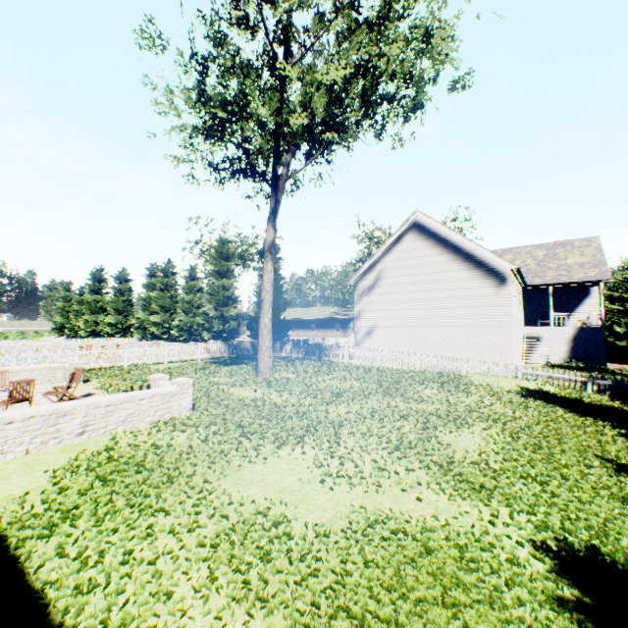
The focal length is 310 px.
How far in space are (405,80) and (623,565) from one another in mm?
16550

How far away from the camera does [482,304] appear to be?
61.8 ft

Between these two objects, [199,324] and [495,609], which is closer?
[495,609]

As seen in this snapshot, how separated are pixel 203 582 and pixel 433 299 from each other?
1979cm

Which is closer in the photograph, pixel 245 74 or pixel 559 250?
pixel 245 74

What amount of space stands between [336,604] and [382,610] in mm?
472

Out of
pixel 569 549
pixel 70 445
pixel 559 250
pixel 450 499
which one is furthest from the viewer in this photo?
pixel 559 250

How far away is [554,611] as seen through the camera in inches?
133

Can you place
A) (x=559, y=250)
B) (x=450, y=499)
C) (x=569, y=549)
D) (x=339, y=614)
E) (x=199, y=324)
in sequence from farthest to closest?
(x=199, y=324), (x=559, y=250), (x=450, y=499), (x=569, y=549), (x=339, y=614)

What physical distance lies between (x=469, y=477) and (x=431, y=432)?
2.11 metres

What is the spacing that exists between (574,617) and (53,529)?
607 cm

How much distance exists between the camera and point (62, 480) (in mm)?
5246

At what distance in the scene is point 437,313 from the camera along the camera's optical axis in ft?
66.8

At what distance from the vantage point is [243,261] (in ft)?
207

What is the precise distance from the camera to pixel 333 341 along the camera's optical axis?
40.3m

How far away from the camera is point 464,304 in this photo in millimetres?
19406

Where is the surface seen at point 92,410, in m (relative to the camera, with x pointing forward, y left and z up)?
(7.28, 5.13, -2.24)

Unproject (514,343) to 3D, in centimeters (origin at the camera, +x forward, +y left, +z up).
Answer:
(1914, -1223, -182)

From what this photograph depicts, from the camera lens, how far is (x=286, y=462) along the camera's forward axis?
20.4ft

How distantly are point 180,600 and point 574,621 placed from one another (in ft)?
13.1

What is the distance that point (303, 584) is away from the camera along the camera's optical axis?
3355 mm

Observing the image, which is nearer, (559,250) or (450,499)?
(450,499)

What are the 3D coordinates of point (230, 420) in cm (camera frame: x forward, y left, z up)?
(845, 226, -287)
